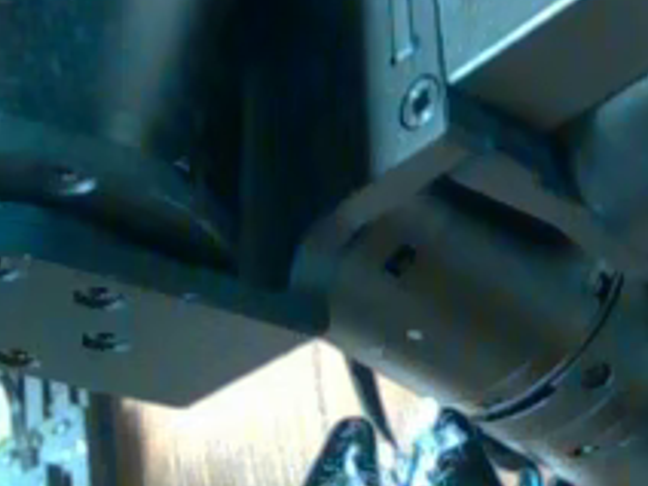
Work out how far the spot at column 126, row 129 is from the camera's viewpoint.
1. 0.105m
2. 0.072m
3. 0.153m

1

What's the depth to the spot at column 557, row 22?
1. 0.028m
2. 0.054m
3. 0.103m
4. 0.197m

3

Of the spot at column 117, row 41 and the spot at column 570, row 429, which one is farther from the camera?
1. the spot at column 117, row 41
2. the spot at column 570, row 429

2

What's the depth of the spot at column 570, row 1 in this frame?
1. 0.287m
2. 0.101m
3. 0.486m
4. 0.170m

2

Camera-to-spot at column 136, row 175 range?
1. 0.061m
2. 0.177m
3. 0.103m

3

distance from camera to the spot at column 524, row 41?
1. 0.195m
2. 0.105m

2

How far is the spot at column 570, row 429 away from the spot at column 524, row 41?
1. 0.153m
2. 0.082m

2

